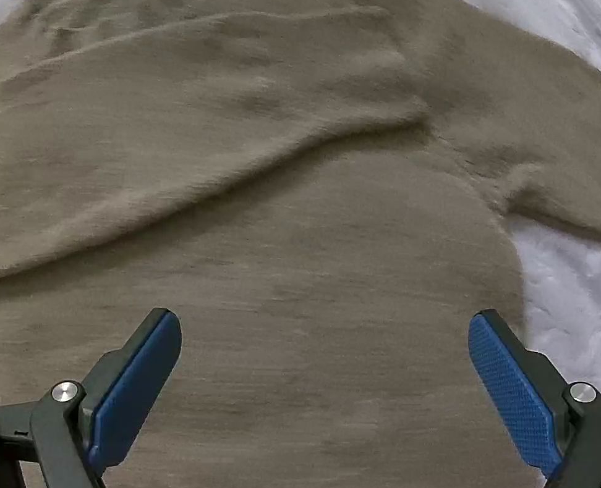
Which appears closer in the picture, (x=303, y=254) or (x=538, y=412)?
(x=538, y=412)

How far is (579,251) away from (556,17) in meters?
0.19

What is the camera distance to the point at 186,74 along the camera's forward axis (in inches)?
7.48

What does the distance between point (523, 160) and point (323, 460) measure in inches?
7.75

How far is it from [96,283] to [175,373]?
59mm

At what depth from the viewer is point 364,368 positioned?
0.17 meters

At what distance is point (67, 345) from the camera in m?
0.17

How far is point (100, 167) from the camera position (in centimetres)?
17.9

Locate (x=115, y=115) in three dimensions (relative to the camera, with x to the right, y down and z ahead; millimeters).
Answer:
(-104, -69, 185)

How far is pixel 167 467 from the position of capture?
156 millimetres

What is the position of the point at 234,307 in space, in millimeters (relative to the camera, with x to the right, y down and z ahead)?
(-31, 30, 174)

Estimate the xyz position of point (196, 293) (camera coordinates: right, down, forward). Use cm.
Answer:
(-4.9, 2.4, 17.4)

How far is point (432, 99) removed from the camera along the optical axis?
19.5 centimetres

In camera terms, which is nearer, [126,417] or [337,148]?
[126,417]

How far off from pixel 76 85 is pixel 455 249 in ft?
0.77

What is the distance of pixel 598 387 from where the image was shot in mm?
169

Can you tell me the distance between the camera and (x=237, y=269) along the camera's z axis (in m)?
0.18

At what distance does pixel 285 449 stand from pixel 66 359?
0.385 ft

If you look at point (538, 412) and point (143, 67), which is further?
point (143, 67)

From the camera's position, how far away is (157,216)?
0.17m
